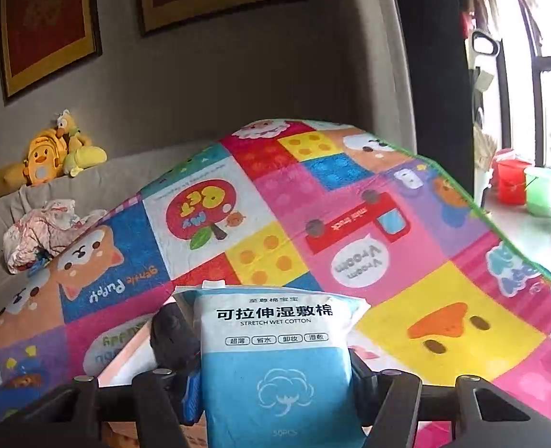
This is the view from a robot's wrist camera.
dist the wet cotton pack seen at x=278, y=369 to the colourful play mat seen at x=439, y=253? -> 476 millimetres.
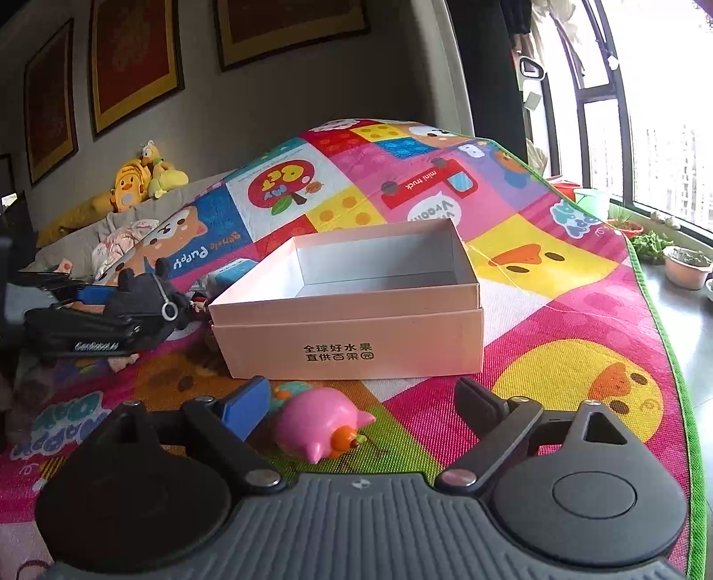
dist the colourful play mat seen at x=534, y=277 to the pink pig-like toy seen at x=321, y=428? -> 306 millimetres.
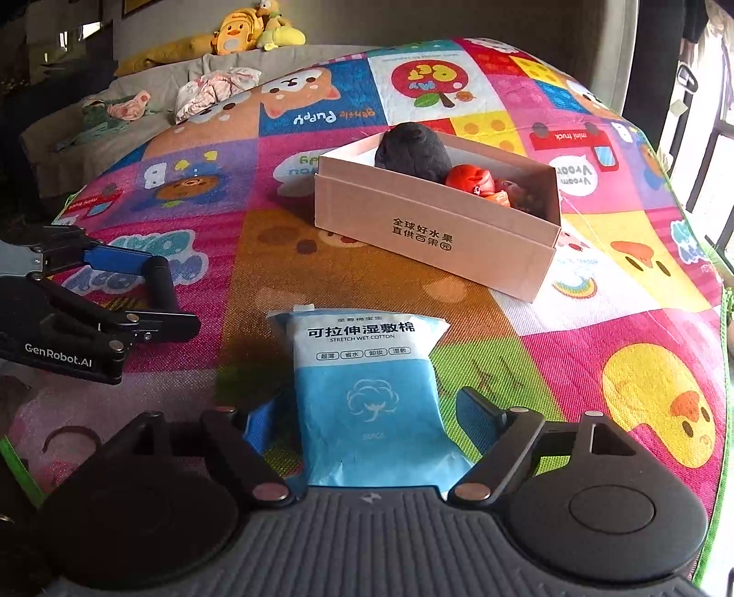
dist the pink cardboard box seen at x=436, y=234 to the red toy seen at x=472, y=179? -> 86 millimetres.
